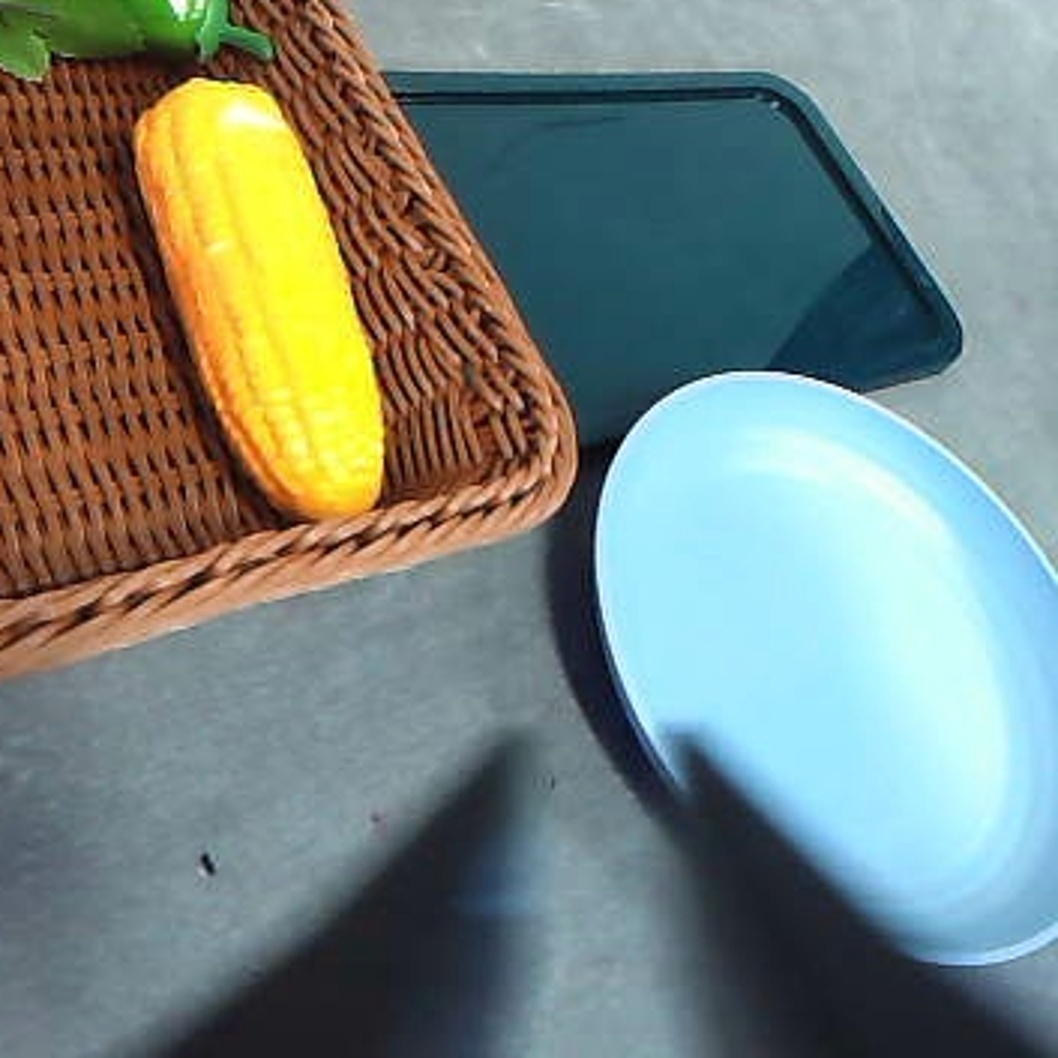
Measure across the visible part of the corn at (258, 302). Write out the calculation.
Actual size ≈ 4.5 cm
Edges: (185, 327), (350, 272)
Size in pixels = √((350 - 185)² + (327 - 272)²) = 174 px
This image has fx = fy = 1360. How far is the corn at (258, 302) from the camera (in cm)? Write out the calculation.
Depth = focal length × actual size / size in pixels = 1360 × 4.5 / 174 = 35.2 cm
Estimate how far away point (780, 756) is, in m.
0.416
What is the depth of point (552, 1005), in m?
0.339
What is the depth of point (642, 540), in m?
0.432
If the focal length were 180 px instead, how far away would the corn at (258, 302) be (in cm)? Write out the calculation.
Depth = focal length × actual size / size in pixels = 180 × 4.5 / 174 = 4.7 cm
